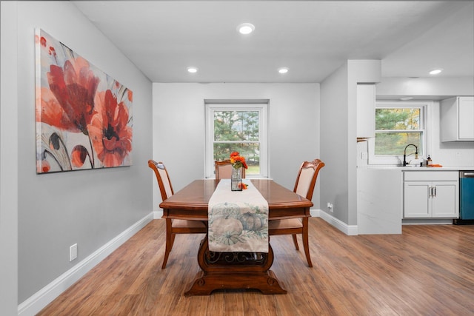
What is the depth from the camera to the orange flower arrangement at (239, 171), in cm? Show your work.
Edges: (237, 151), (239, 191)
True size across the line of sight ≈ 34.9 cm
Size in pixels = √((239 - 237)² + (191 - 151)²) = 40 px
Focal length ≈ 230 px
Distance from the camera = focal length × true size / size in pixels = 230 × 34.9 / 40 = 200.7 cm
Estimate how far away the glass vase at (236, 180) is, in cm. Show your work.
Edges: (236, 167), (236, 191)
True size across the line of sight ≈ 21.5 cm
Size in pixels = 191 - 167 = 24 px
Distance from the camera = focal length × true size / size in pixels = 230 × 21.5 / 24 = 206.0 cm
